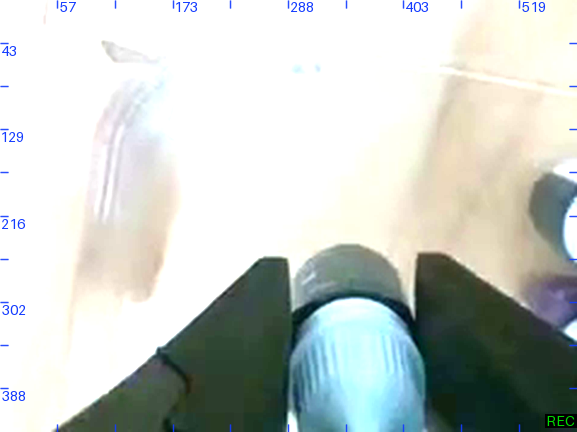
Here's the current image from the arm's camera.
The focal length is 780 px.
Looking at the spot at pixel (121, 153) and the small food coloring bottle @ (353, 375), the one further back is the spot at pixel (121, 153).
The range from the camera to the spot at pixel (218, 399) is 0.07m.
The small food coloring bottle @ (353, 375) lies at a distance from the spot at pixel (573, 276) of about 0.08m.
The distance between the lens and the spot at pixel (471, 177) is 0.15m.
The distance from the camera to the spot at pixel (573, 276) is 0.16m.
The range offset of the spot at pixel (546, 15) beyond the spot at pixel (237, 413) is 0.08m.
